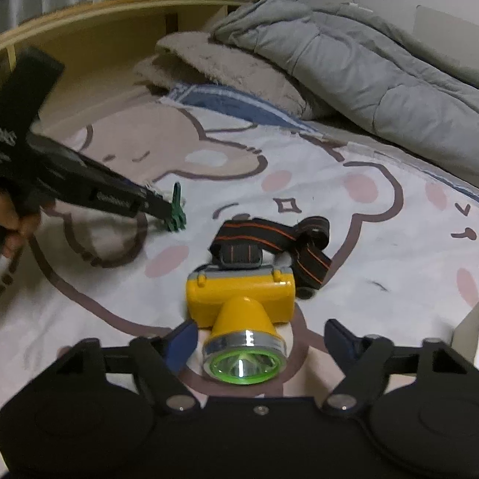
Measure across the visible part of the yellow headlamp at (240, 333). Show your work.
Real span ≈ 7.6 cm
Endpoints: (240, 270), (241, 384)
Span in pixels = √((241 − 240)² + (384 − 270)²) = 114 px
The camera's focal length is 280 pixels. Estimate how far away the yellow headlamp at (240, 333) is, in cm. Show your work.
Depth = focal length × real span ÷ span in pixels = 280 × 7.6 ÷ 114 = 18.7 cm
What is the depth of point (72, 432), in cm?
3.7
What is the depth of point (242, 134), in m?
0.417
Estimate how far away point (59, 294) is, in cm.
20.1
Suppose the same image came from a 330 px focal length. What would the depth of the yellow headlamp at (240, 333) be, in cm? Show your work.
Depth = focal length × real span ÷ span in pixels = 330 × 7.6 ÷ 114 = 22.0 cm
